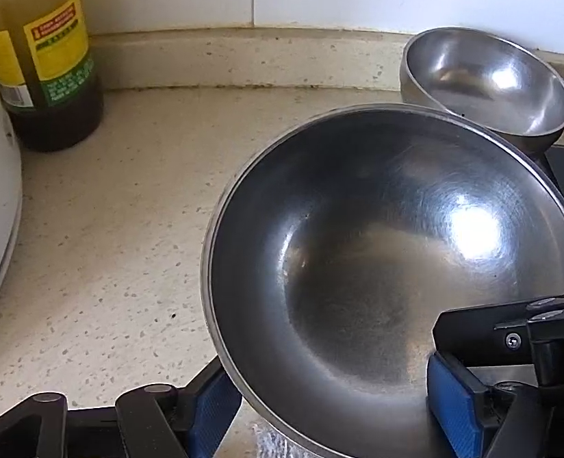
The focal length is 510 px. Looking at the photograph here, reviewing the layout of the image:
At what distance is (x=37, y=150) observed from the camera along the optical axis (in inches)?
12.84

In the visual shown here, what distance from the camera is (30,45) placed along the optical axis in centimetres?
26.1

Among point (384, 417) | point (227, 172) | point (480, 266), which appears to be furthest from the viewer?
point (227, 172)

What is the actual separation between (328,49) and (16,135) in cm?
22.9

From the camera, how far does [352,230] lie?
169mm

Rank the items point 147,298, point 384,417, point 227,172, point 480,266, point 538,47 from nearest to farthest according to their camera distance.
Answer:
point 384,417 → point 480,266 → point 147,298 → point 227,172 → point 538,47

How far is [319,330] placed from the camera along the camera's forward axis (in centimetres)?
15.4

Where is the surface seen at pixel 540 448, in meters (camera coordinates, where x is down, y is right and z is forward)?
(0.036, 0.041, 0.070)

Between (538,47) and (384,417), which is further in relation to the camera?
(538,47)

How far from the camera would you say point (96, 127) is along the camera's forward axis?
13.51 inches

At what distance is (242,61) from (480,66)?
16.9cm

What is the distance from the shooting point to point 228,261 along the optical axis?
0.14 meters

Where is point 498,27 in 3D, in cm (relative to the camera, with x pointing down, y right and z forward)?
(-15.4, 15.9, 33.9)

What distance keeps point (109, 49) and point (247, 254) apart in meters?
0.27

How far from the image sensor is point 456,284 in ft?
0.54

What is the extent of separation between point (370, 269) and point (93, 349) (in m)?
0.15

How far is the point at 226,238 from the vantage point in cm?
14.2

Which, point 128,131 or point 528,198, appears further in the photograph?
point 128,131

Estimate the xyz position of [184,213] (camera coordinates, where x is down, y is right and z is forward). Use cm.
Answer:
(-0.9, -5.7, 29.8)

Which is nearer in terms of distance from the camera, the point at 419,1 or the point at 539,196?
the point at 539,196

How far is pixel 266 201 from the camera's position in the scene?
0.15 m
